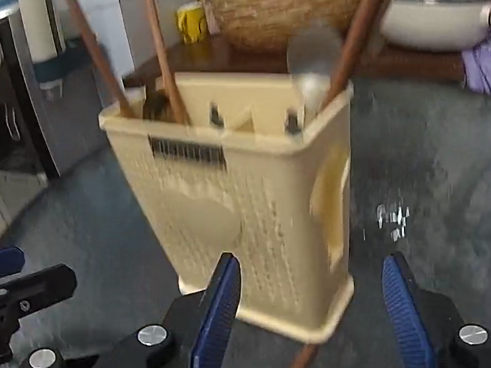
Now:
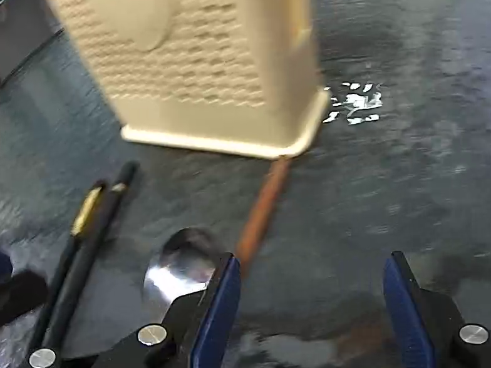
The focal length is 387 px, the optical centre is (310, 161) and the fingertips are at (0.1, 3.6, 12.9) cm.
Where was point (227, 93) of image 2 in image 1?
[273, 292]
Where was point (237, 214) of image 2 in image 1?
out of view
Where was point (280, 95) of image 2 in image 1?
[315, 299]
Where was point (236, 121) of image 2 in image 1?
[278, 307]
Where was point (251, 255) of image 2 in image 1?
out of view
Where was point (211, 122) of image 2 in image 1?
[257, 303]
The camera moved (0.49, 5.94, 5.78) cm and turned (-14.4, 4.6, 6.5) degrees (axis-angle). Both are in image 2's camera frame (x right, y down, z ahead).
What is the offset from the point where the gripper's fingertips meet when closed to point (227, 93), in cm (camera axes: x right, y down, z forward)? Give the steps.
Same point in image 1: (273, 292)
Lens distortion: too large to triangulate
Depth by eye ≈ 18.5 cm
Right of the camera = (x - centre x) * depth / focal length = (227 - 310) * 18.5 / 387 = -4.0 cm
Down from the camera = (y - centre y) * depth / focal length = (93 - 161) * 18.5 / 387 = -3.3 cm
Offset = (right, down, depth) - fingertips = (-4.0, -3.3, 18.5) - (0.1, 3.6, 12.9) = (-4.1, -6.9, 5.6) cm
Would closing now pinch that exact spot? no
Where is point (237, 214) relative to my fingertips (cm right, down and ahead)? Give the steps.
Same point in image 1: out of view, so can't triangulate
Depth by eye ≈ 19.0 cm
Right of the camera ≈ -3.7 cm
Down from the camera ≈ 2.7 cm
Offset = (right, down, depth) - fingertips = (-3.7, 2.7, 19.0) - (0.1, 3.6, 12.9) = (-3.8, -0.9, 6.1) cm
Would closing now pinch that exact spot? no
